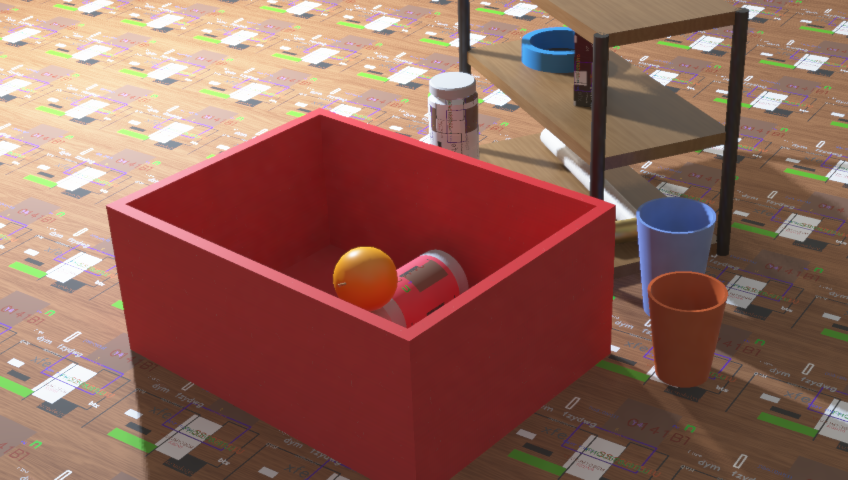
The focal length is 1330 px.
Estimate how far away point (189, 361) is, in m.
1.328
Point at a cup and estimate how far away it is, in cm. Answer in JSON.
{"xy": [673, 245], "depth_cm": 134.9}
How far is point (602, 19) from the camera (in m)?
1.381
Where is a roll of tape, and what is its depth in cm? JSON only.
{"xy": [545, 57], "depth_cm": 161.8}
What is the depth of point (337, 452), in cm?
121.6
